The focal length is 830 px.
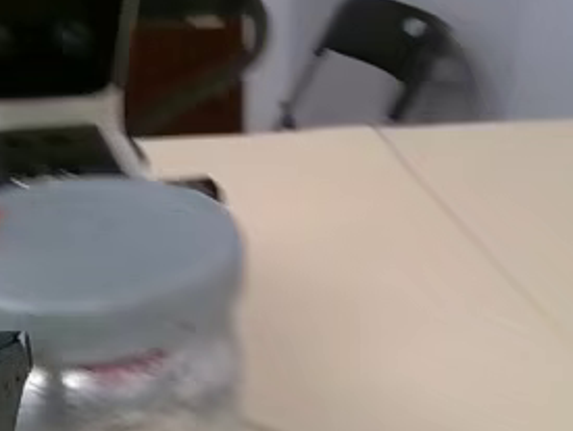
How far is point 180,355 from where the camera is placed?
11.6 cm

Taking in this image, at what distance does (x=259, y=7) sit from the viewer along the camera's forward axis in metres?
0.215

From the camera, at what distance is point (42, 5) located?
17.7 centimetres

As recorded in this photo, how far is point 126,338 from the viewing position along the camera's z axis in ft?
0.363

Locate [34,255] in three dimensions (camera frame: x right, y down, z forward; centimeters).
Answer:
(-3.7, 0.6, 12.0)

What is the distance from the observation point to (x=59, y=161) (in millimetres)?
205

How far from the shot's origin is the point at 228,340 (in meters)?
0.127

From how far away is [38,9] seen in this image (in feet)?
0.584

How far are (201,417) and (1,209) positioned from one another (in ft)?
0.158

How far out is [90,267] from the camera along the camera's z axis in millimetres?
118

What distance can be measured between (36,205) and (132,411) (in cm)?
4.3

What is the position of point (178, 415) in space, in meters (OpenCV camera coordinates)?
(-0.016, 0.029, 0.116)

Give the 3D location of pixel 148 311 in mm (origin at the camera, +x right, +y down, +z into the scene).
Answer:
(-19, 13, 112)

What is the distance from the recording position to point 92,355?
109 mm
